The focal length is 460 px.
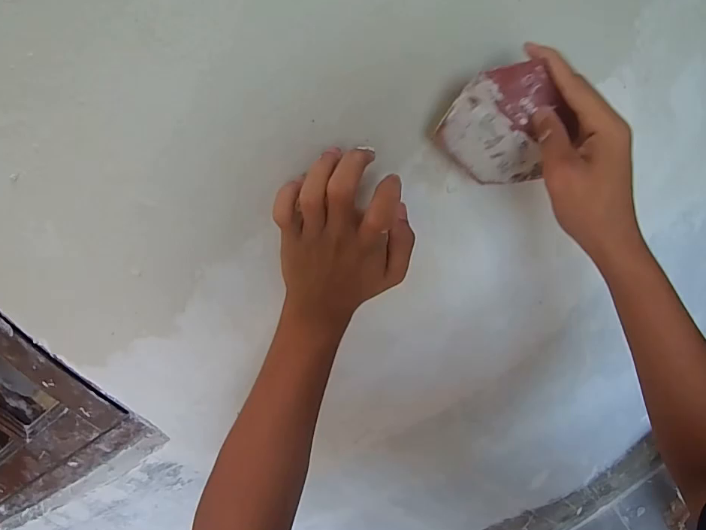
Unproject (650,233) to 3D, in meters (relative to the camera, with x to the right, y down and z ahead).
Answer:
(0.350, -0.033, 0.462)

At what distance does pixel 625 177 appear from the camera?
0.260 meters

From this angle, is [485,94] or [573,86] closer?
[573,86]

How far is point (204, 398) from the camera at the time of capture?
1.465 ft

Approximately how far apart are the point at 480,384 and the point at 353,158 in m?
0.351

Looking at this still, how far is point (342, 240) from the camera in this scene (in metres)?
0.324

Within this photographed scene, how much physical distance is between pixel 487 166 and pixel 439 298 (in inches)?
5.83

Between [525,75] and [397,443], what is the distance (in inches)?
17.93

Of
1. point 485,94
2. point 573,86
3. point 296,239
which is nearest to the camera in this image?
point 573,86

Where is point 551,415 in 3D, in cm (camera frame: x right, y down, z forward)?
(29.6, 23.0, 62.4)

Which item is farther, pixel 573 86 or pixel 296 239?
pixel 296 239

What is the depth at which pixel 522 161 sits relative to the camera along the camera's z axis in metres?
0.323

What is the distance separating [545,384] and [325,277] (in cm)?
39.0

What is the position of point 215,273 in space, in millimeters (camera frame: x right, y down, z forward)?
(-112, 8, 367)

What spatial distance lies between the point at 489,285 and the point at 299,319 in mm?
202

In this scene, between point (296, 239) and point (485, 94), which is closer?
point (485, 94)

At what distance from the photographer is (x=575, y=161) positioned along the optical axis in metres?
0.253

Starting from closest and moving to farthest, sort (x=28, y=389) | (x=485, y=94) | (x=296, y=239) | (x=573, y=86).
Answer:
(x=573, y=86) < (x=485, y=94) < (x=296, y=239) < (x=28, y=389)

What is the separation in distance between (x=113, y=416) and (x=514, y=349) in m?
0.479

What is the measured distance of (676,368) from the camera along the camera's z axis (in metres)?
0.256

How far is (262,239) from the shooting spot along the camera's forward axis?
1.170 ft

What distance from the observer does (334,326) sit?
356 mm

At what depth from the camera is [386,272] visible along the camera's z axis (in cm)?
35.3
